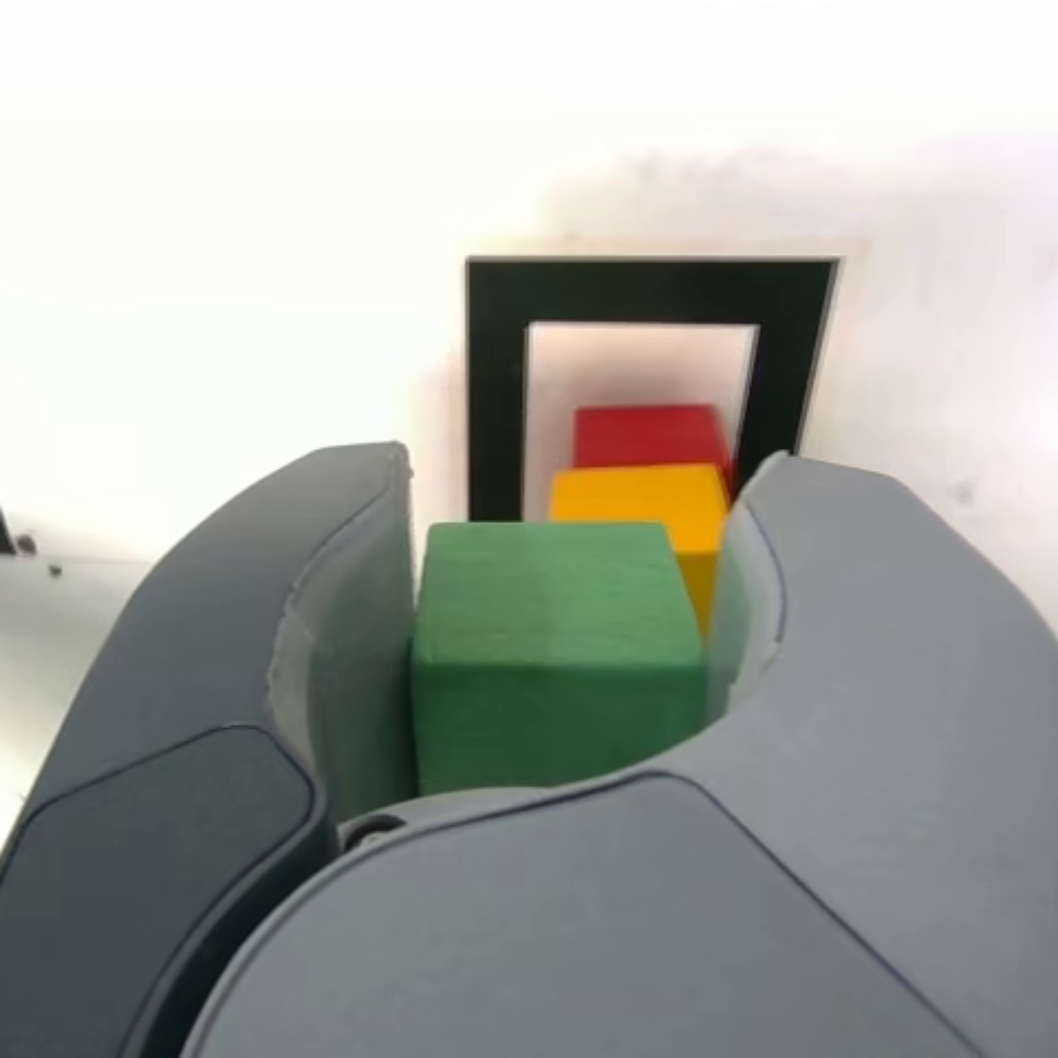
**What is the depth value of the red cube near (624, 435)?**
The red cube near (624, 435) is at a depth of 23.6 centimeters.

